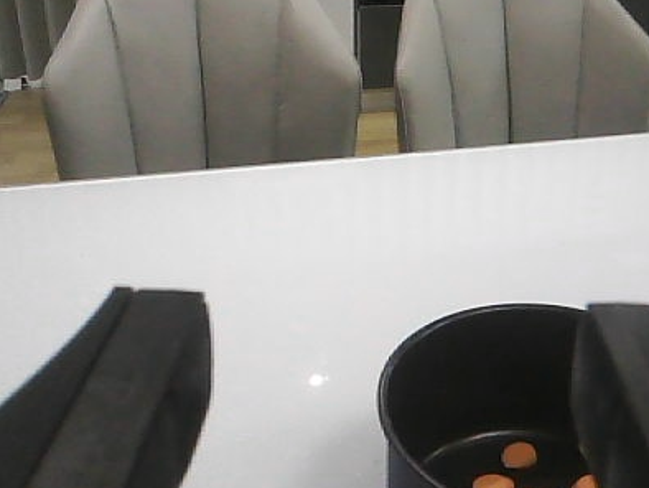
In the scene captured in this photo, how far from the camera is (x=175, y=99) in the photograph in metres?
1.324

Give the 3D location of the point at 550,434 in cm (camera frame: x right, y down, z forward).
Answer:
(13.4, 11.2, 48.3)

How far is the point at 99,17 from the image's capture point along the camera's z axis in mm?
1244

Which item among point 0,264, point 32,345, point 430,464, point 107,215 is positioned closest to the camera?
point 430,464

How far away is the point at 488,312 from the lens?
0.456m

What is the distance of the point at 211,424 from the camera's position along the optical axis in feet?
1.695

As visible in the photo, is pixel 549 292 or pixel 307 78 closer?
pixel 549 292

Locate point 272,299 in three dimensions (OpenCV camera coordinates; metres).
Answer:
(-0.040, 0.043, 0.651)

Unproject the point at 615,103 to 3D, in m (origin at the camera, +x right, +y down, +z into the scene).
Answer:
(0.500, -0.241, 1.343)

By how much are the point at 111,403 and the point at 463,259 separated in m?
0.625

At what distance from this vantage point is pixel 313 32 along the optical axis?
128.1cm

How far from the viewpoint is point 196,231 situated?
762 mm

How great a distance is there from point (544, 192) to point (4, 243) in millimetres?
517

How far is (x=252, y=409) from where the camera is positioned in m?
0.526

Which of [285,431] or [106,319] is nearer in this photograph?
[106,319]

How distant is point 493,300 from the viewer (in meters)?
0.638

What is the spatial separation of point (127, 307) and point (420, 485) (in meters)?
0.268

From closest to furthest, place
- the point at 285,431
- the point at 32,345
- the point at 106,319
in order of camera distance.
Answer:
the point at 106,319
the point at 285,431
the point at 32,345

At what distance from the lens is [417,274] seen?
67.9 centimetres

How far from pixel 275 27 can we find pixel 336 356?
2.792ft

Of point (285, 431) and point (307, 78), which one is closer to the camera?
point (285, 431)

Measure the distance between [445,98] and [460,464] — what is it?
94.2cm

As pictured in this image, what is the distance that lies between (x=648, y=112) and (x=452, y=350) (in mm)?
1023
